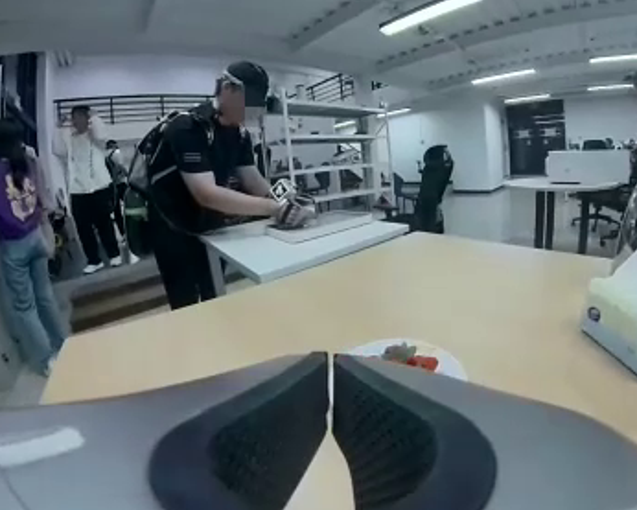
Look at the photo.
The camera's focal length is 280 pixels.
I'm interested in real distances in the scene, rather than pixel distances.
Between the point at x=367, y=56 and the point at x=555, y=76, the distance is 11.4 ft.
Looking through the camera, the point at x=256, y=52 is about 9.9 ft away.
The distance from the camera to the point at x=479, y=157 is 14.0 ft.
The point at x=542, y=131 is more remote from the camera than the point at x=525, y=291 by 11.0 ft.
